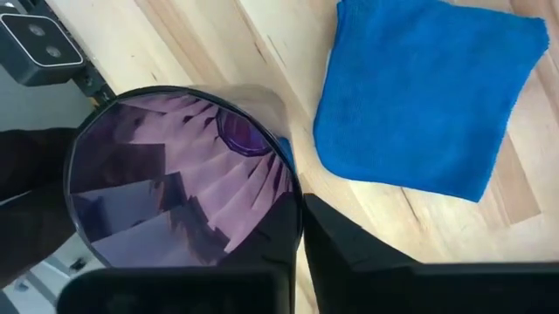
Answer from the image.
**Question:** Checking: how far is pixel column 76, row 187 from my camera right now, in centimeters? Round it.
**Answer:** 11 cm

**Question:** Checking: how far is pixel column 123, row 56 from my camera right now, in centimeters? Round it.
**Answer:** 25 cm

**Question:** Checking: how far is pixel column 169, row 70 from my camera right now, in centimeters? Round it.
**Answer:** 25 cm

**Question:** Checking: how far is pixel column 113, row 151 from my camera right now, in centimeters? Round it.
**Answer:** 12 cm

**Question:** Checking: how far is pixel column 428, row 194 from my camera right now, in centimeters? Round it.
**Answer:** 26 cm

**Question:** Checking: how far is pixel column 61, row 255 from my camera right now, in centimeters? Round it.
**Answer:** 142 cm

